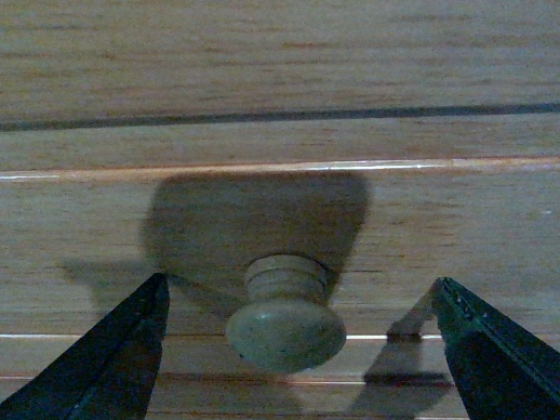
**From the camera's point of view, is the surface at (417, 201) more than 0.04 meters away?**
Yes

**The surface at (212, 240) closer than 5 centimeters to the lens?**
No

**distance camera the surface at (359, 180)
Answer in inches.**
Approx. 2.9 inches

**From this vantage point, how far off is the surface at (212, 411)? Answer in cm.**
Approx. 16.6 centimeters

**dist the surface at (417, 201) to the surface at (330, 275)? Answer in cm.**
Approx. 2.6 centimeters

